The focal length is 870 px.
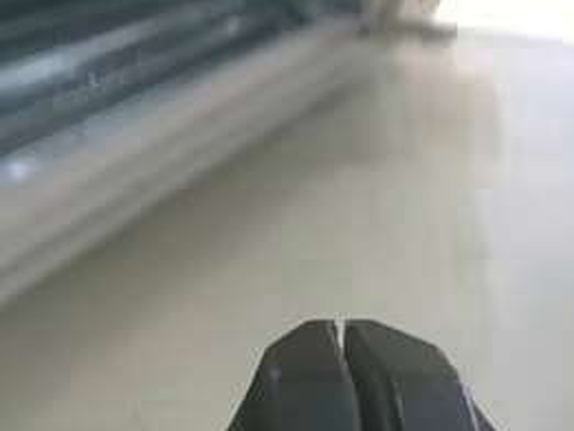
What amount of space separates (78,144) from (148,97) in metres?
0.04

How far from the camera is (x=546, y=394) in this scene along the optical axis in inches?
8.13

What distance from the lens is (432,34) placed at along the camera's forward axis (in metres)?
0.37

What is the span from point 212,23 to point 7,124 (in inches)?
3.81

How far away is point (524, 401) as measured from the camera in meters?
0.20

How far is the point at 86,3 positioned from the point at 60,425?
15.2 cm

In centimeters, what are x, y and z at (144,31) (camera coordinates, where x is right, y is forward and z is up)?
(-4.3, 26.9, 5.5)

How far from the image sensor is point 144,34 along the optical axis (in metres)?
0.27

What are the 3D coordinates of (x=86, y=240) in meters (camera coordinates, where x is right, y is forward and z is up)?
(-0.046, 0.199, -0.006)

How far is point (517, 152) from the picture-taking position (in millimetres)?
305

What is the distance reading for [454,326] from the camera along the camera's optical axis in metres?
0.23

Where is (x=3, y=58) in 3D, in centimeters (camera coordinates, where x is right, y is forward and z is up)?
(-7.5, 23.5, 4.2)

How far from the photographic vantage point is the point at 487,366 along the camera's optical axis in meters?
0.21

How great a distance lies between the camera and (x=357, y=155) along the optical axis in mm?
278

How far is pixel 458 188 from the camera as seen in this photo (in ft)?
0.92
